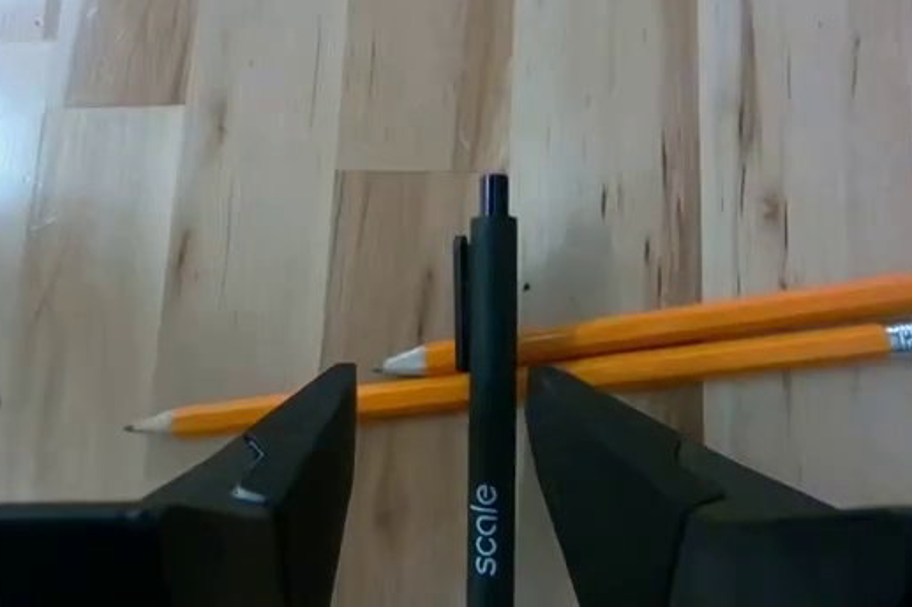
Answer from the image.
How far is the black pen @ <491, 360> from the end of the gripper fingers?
1 centimetre.
